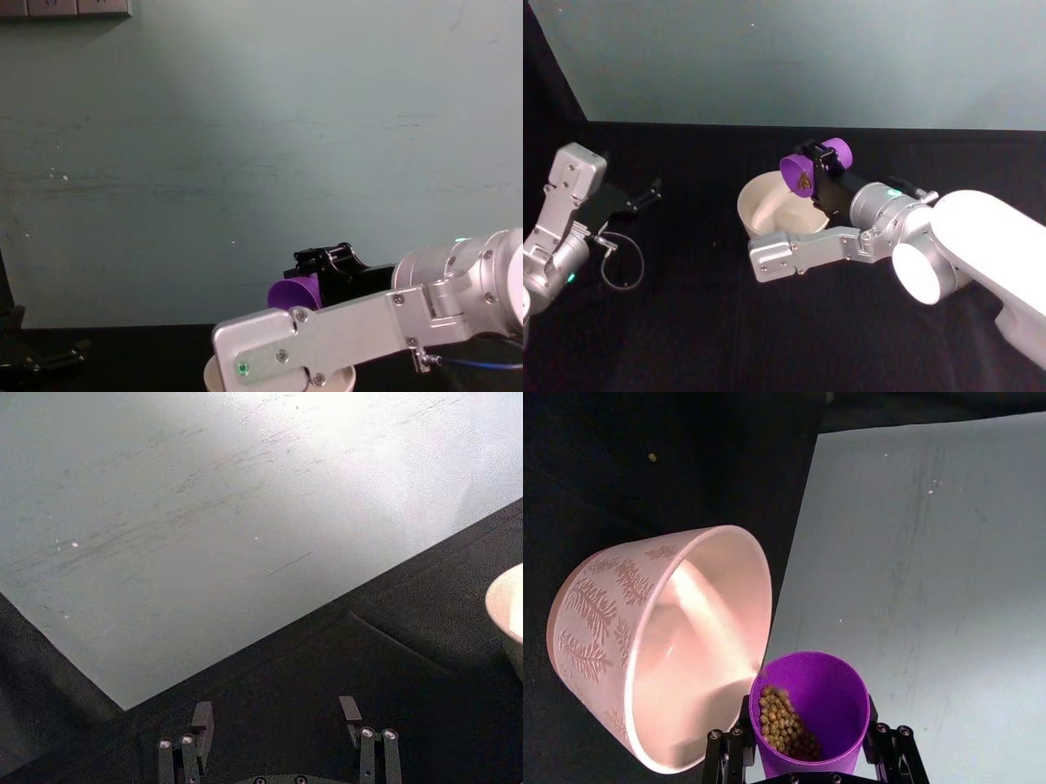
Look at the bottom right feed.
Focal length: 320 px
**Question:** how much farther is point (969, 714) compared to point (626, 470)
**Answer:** It's 42.4 cm farther away.

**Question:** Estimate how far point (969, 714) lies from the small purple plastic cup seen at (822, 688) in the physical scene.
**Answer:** I get 59.9 cm.

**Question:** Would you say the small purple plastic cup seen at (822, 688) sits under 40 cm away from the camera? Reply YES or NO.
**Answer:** YES

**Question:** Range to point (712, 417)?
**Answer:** I'd estimate 26.1 cm.

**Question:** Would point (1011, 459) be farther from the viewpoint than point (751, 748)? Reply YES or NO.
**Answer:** YES

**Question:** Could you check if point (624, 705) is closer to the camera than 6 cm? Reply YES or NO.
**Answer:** NO

